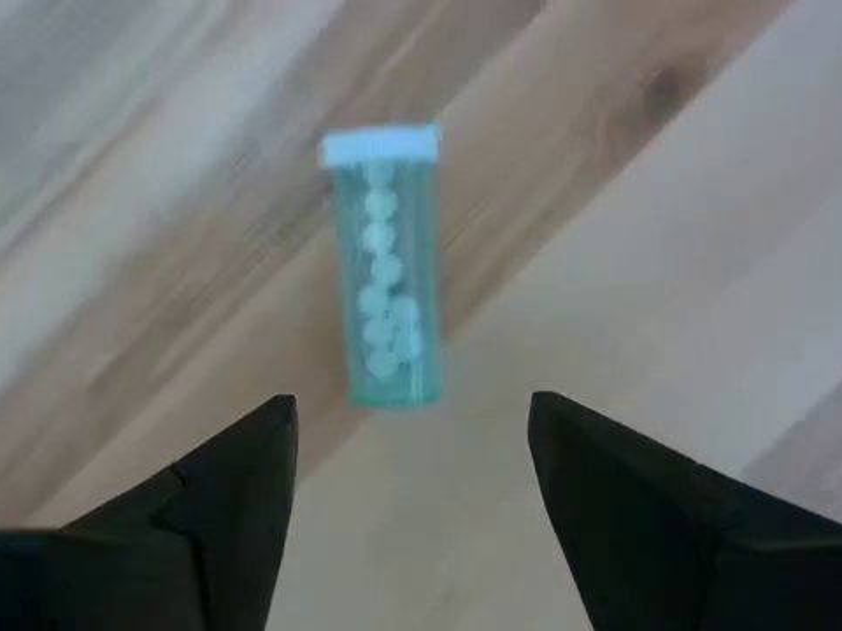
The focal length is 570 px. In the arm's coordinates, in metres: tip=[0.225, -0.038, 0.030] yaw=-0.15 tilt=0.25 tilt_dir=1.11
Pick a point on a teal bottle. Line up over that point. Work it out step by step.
Teal bottle: at (388, 263)
Spot straight below the gripper: (393, 385)
Offset right in the image ~ -0.002 m
Offset up in the image ~ 0.029 m
Image right, in the arm's axes = (cos(yaw), sin(yaw)) = (cos(-0.15), sin(-0.15)) = (0.989, -0.149)
Image up, in the arm's axes = (-sin(yaw), cos(yaw)) = (0.149, 0.989)
Move = offset right * image right + offset up * image up = -0.002 * (0.989, -0.149) + 0.029 * (0.149, 0.989) = (0.002, 0.029) m
Goal = tip + move = (0.225, -0.038) + (0.002, 0.029) = (0.227, -0.009) m
Length of the move = sqrt(0.002**2 + 0.029**2) = 0.029 m
Lined up before moving (within 0.02 m)? 0.029 >= 0.02, so no
